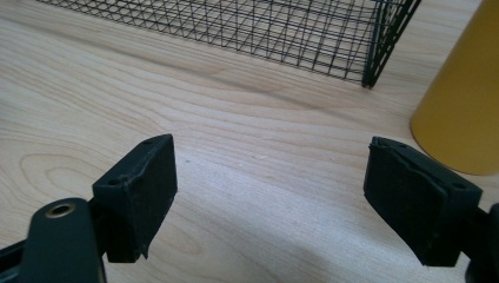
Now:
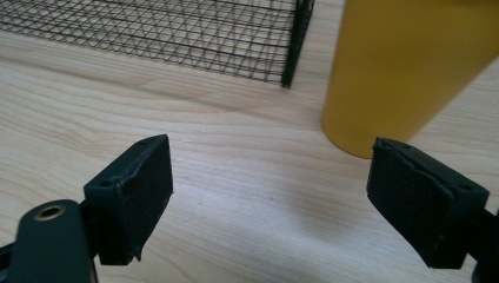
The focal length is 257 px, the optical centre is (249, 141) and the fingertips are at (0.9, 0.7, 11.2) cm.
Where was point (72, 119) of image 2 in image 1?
[146, 105]
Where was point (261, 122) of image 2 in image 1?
[345, 123]
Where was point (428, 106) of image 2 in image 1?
out of view
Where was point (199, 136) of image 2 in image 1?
[280, 133]
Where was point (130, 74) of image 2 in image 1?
[200, 62]
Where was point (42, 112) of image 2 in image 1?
[117, 96]
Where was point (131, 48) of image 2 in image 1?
[199, 35]
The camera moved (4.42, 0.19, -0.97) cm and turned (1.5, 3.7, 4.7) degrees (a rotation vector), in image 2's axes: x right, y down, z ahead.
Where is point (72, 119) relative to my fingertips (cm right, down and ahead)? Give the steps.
Match in image 1: (146, 105)
Lens distortion: small
Corrected for the turn = (146, 105) rotated by (-1.5, -3.7, -4.7) degrees = (124, 120)
Parallax in x = 124 - 72 = 52 px
Pixels from centre = 124 - 249 = -125 px
Depth = (focal length × move right - pixels from centre × move ahead) / parallax = (257 × 4.42 - (-125) × (-0.97)) / 52 = (1135.94 - 121.25) / 52 = 1014.69 / 52 = 19.5 cm
Right of the camera = (x - centre x) × depth / focal length = (72 - 249) × 19.5 / 257 = -13.4 cm
Down from the camera = (y - centre y) × depth / focal length = (119 - 141) × 19.5 / 257 = -1.7 cm
From the fingertips = (right, down, depth) - fingertips = (-13.4, -1.7, 19.5) - (0.9, 0.7, 11.2) = (-14.3, -2.4, 8.3) cm
Between the fingers? no
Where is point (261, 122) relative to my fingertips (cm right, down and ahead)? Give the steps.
Match in image 1: (345, 123)
Lens distortion: small
Corrected for the turn = (345, 123) rotated by (-1.5, -3.7, -4.7) degrees = (325, 123)
Parallax in x = 325 - 261 = 64 px
Pixels from centre = 325 - 249 = 76 px
Depth = (focal length × move right - pixels from centre × move ahead) / parallax = (257 × 4.42 - 76 × (-0.97)) / 64 = (1135.94 - (-73.72)) / 64 = 1209.66 / 64 = 18.9 cm
Right of the camera = (x - centre x) × depth / focal length = (261 - 249) × 18.9 / 257 = 0.9 cm
Down from the camera = (y - centre y) × depth / focal length = (122 - 141) × 18.9 / 257 = -1.4 cm
From the fingertips = (right, down, depth) - fingertips = (0.9, -1.4, 18.9) - (0.9, 0.7, 11.2) = (0.0, -2.1, 7.7) cm
Between the fingers? no
